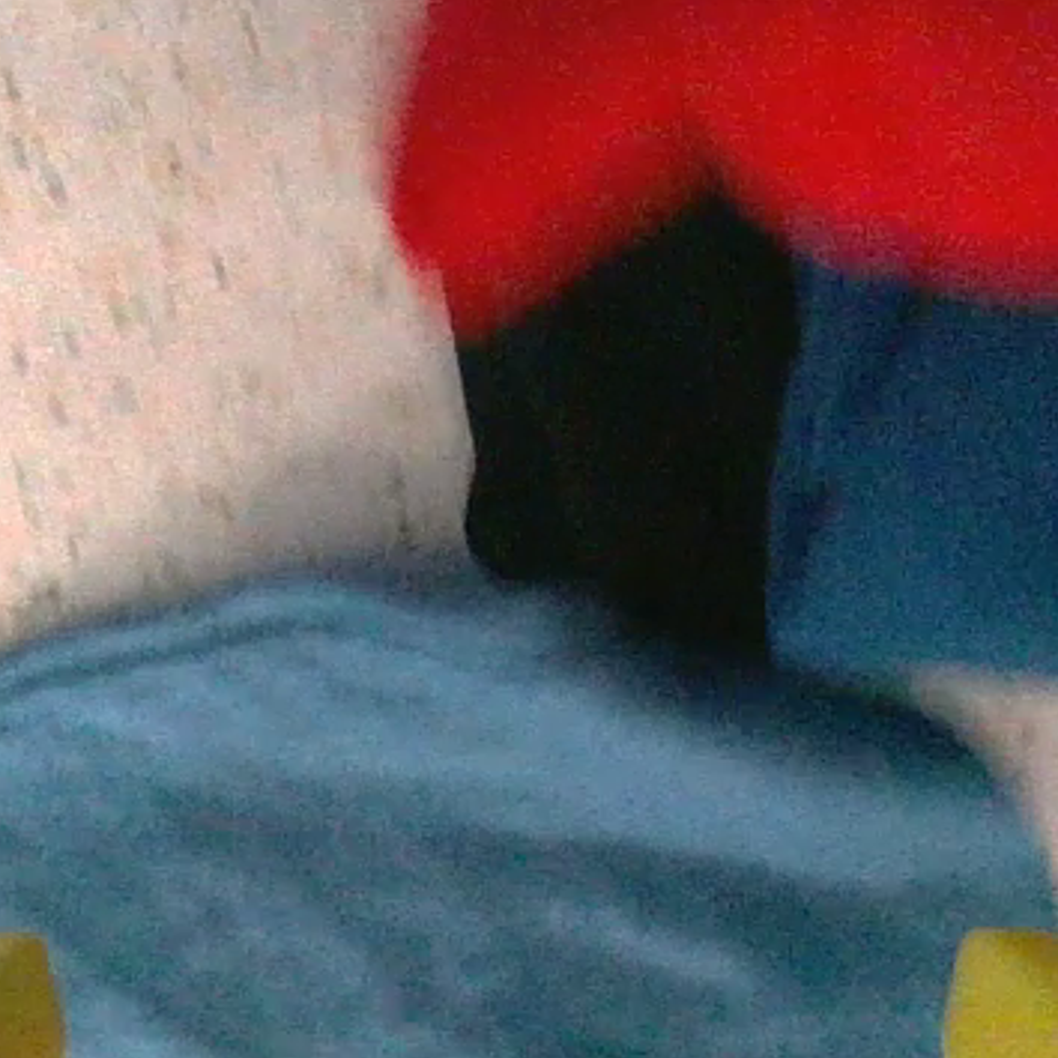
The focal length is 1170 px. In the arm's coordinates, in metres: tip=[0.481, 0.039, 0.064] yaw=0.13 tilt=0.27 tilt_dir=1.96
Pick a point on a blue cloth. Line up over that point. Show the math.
Blue cloth: at (482, 930)
Going straight down, the gripper lands at: (527, 762)
Gap right in the image ≈ -0.006 m
Gap up in the image ≈ -0.022 m
Image right, in the arm's axes = (cos(yaw), sin(yaw)) = (cos(0.13), sin(0.13)) = (0.992, 0.130)
Image up, in the arm's axes = (-sin(yaw), cos(yaw)) = (-0.130, 0.992)
Move = gap right × image right + gap up × image up = -0.006 × (0.992, 0.130) + (-0.022) × (-0.130, 0.992) = (-0.003, -0.023) m
New position = tip + move = (0.481, 0.039) + (-0.003, -0.023) = (0.478, 0.016) m
Length of the move = √((-0.003)² + (-0.023)²) = 0.023 m
Already lined up (within 0.02 m)? 0.023 ≥ 0.02, so no
